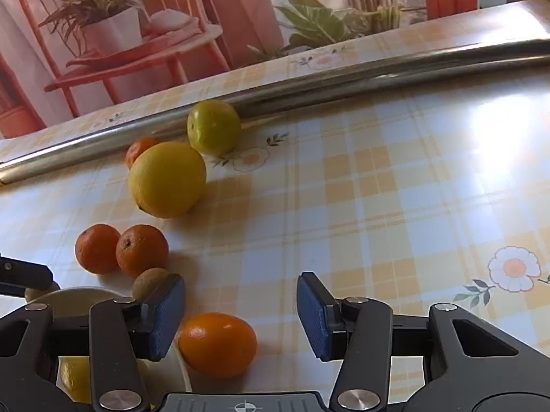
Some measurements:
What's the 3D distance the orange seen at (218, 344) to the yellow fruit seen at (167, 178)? Looks like 13.5 centimeters.
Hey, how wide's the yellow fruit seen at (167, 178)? Probably around 5.5 centimeters.
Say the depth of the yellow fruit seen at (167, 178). Estimated at 28.3 centimeters.
